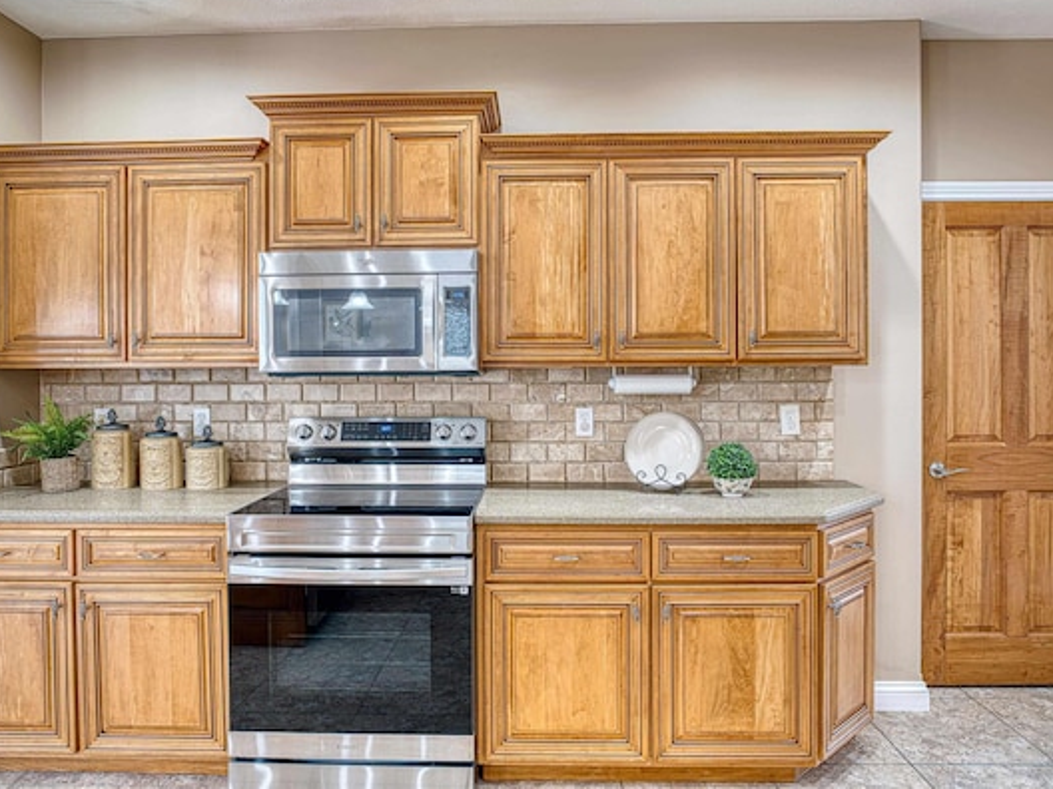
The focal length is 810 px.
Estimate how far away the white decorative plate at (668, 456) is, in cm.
302.7
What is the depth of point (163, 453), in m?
3.088
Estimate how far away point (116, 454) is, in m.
3.100
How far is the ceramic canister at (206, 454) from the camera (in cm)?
308.8
